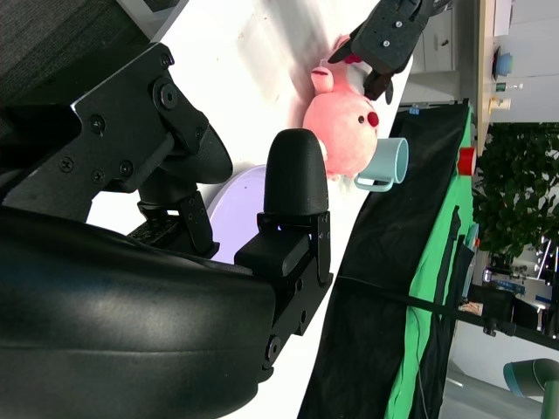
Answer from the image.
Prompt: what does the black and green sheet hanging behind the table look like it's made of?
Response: it looks like it's made of cloth.

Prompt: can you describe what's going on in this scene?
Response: black robot grippers are reaching over a white table that holds a pink stuffed toy, a light blue mug and a pale purple round dish. behind the table there's black and bright green fabric, and further back you can see a leafy plant and white cabinets. the view looks turned on its side.

Prompt: Tell me if the doll at (345, 118) is nearer to the camera than 0.2 m. Return JSON.
Response: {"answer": false}

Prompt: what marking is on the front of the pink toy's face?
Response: it has a round red nose and small dark eyes.

